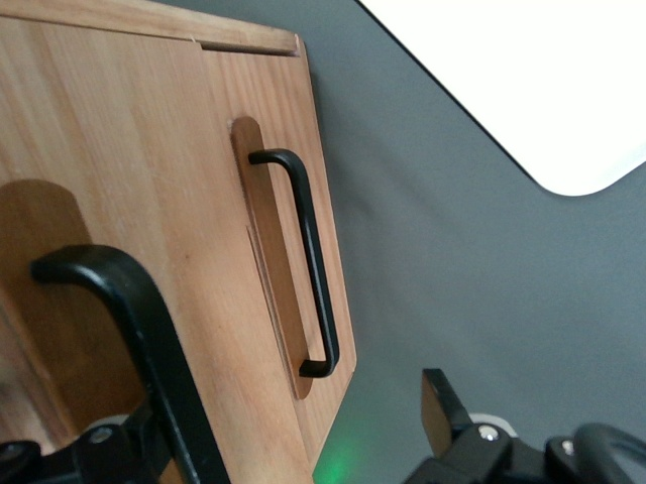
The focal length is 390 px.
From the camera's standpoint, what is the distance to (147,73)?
0.528 ft

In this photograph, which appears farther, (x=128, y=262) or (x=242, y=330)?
(x=242, y=330)

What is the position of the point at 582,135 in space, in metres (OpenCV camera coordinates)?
(0.187, -0.078, 0.282)

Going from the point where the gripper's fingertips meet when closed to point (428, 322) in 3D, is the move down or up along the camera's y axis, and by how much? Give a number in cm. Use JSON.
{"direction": "down", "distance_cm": 2.7}

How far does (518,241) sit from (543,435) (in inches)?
8.60

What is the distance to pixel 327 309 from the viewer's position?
262mm

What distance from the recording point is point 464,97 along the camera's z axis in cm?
29.8

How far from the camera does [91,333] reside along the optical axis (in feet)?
0.428

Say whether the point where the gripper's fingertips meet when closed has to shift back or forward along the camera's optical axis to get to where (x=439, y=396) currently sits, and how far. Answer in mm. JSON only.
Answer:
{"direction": "back", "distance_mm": 39}

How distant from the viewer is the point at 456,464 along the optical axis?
0.080 m

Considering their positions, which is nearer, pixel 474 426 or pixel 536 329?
pixel 474 426

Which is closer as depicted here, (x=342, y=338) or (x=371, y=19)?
(x=371, y=19)

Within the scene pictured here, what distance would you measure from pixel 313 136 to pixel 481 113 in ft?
0.446

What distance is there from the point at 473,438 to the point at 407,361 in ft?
1.117

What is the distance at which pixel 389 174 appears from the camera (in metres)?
0.347

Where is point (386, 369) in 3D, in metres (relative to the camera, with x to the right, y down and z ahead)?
(0.065, 0.143, 0.435)

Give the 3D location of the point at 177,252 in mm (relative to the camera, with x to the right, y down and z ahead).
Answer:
(-67, 4, 172)

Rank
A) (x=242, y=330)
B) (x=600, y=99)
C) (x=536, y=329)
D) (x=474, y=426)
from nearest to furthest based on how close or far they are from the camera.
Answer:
(x=474, y=426) → (x=242, y=330) → (x=600, y=99) → (x=536, y=329)

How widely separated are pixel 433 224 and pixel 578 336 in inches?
6.44

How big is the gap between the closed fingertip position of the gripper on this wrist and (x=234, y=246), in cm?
8.9

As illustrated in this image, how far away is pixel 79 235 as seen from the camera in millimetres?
129

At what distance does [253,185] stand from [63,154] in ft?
0.387

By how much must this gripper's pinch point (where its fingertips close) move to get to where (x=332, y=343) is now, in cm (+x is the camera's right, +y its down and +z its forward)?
(1.3, 1.7, 11.6)

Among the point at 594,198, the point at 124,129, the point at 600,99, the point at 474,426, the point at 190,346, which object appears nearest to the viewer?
the point at 474,426

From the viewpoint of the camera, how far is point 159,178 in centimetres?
16.4

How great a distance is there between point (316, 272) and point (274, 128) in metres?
0.103

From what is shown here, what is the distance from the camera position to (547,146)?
0.292 m
